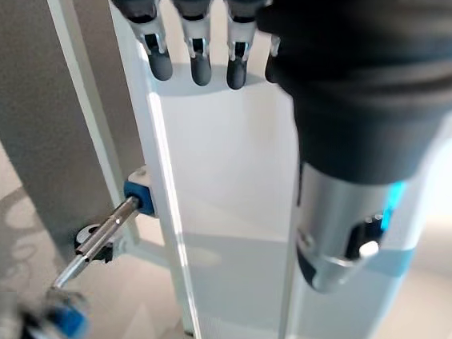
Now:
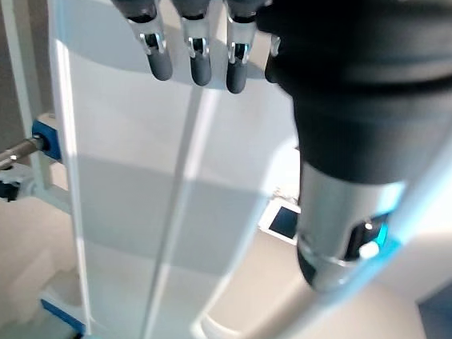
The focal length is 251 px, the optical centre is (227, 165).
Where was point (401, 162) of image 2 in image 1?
on the gripper
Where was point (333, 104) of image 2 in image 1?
on the gripper
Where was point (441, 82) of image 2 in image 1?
on the gripper
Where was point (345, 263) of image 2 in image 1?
on the gripper
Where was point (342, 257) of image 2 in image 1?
on the gripper
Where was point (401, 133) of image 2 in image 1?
on the gripper
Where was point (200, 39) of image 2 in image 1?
on the gripper
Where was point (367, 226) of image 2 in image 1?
on the gripper
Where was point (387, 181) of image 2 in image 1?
on the gripper
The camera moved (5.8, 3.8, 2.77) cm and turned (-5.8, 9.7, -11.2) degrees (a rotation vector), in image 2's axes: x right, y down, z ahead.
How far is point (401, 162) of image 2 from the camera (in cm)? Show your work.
Match in image 1: it moves with the camera, so can't triangulate
Depth: about 6.0 cm
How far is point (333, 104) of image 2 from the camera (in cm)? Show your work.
Match in image 1: it moves with the camera, so can't triangulate
Depth: about 5.6 cm
